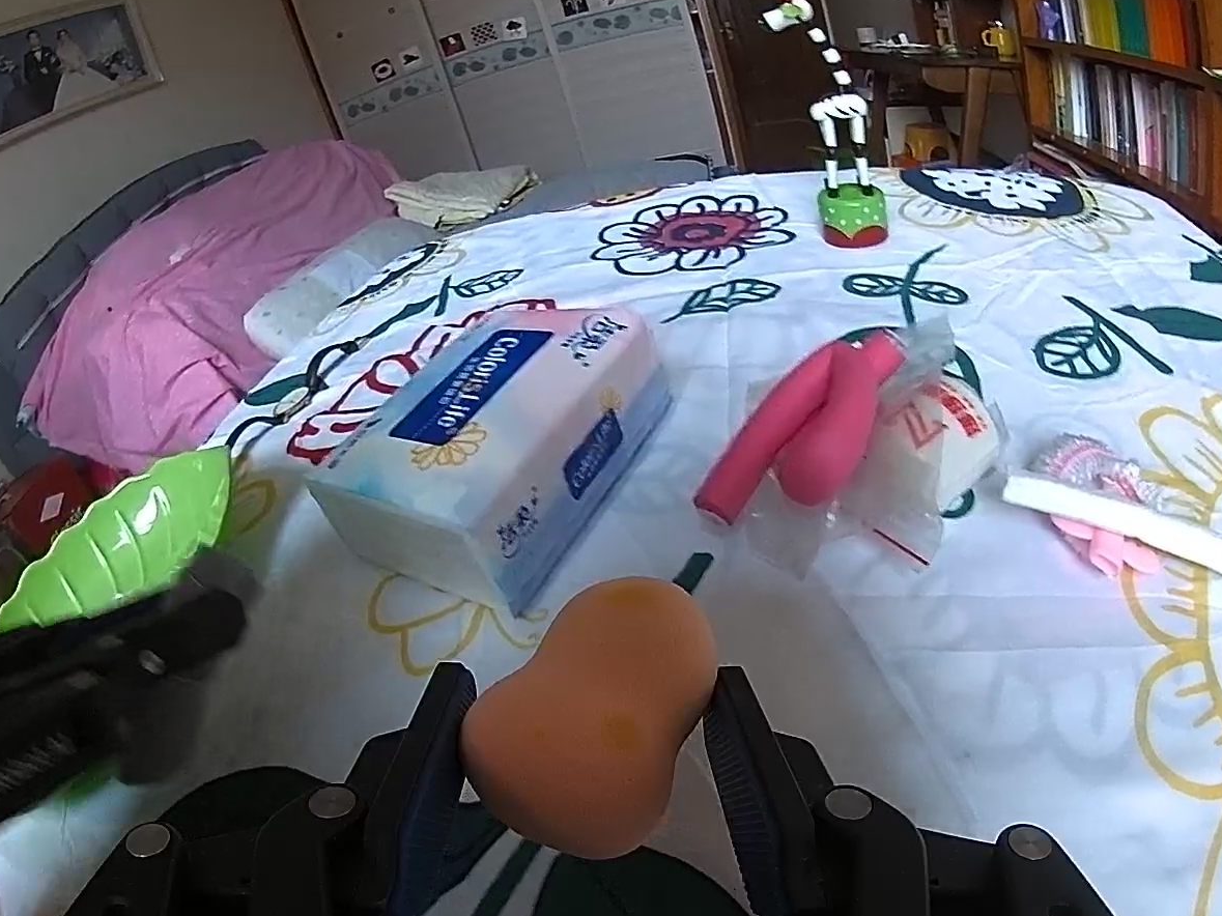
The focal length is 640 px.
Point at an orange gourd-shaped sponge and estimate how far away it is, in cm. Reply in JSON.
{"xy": [594, 715], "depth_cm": 9.6}
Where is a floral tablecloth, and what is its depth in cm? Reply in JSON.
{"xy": [1050, 694], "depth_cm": 13.7}
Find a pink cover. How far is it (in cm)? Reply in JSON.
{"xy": [192, 301], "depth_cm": 127.1}
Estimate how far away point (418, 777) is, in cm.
8.1
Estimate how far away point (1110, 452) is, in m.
0.169
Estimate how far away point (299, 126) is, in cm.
296.7
